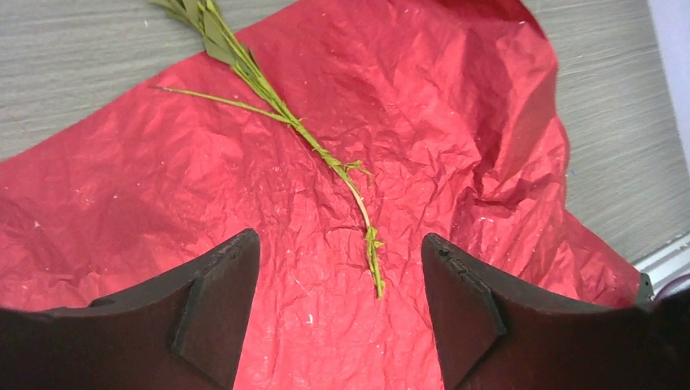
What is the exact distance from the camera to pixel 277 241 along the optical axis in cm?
32.7

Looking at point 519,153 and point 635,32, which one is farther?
point 635,32

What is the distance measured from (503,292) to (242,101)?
0.295 metres

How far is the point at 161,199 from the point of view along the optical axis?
0.970 feet

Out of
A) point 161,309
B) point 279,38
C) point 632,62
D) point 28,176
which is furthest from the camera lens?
point 632,62

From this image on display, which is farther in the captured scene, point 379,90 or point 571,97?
point 571,97

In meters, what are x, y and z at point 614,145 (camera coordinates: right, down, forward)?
(0.391, -0.075, 0.504)

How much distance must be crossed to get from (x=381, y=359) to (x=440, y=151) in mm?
226

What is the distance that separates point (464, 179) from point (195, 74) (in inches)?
11.38

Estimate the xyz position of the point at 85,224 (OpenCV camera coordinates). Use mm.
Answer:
(-205, 22, 275)

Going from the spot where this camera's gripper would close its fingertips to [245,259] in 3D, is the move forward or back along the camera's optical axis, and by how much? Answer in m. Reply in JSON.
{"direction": "back", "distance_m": 0.022}

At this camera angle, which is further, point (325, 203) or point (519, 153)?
point (519, 153)

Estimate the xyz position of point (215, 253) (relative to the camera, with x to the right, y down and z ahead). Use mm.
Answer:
(-42, 18, 114)

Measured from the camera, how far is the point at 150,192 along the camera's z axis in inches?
11.54

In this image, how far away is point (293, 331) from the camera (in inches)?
13.00

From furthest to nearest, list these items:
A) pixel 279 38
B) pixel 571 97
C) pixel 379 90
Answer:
1. pixel 571 97
2. pixel 379 90
3. pixel 279 38

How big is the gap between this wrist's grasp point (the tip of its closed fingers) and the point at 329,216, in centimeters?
19.6

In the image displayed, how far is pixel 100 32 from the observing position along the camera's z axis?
0.945 ft

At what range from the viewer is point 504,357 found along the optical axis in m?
0.072

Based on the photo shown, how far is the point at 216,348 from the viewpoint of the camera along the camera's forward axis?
98mm

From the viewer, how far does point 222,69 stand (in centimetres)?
31.7

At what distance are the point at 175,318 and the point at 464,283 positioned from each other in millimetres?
71

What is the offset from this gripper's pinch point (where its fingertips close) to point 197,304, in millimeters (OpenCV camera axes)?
(-34, 8, -64)

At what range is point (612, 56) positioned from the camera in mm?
512

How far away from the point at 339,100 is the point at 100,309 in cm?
31.3

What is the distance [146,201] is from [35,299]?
101 mm

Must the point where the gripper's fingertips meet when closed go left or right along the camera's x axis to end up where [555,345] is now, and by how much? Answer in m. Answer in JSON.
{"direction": "right", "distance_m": 0.035}
